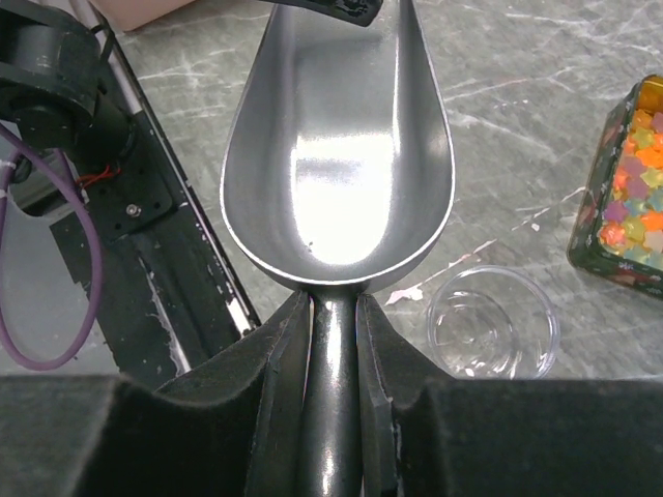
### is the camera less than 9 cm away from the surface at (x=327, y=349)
no

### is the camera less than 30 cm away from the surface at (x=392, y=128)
yes

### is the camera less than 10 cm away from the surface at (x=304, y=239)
no

